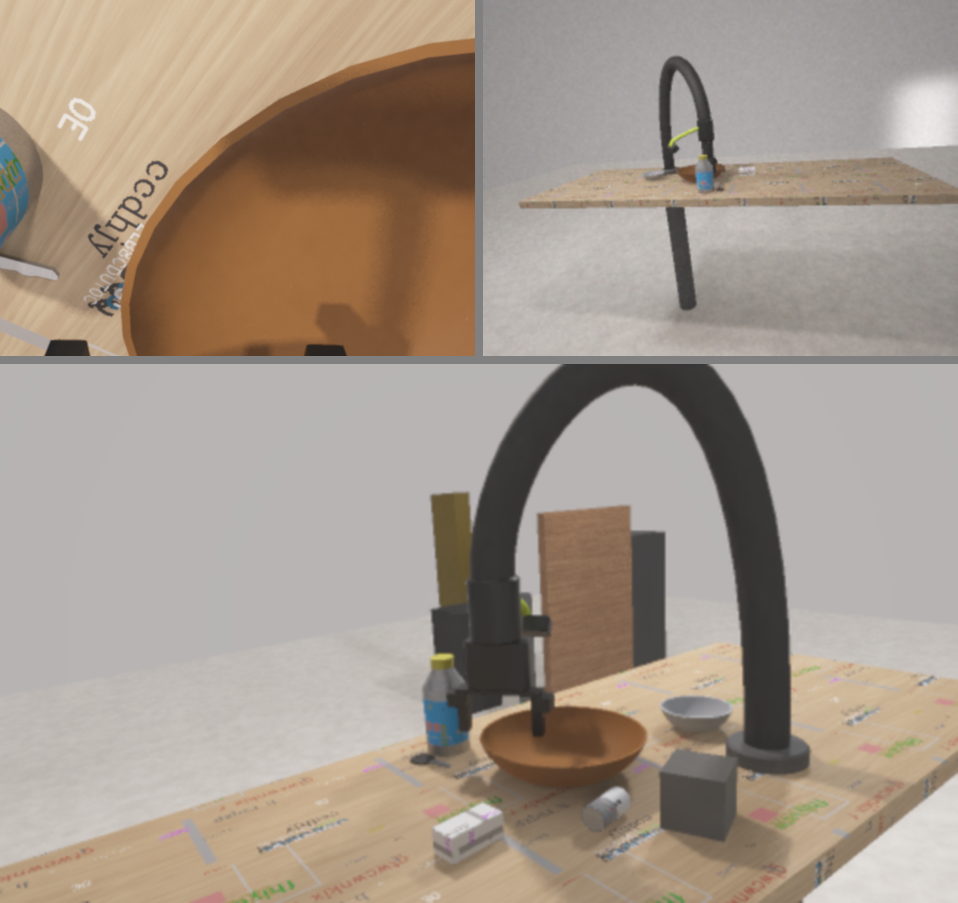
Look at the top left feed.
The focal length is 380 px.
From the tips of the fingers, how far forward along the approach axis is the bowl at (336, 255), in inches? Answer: Approx. 1.7 inches
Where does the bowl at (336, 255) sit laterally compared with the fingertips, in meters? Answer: Right by 0.062 meters
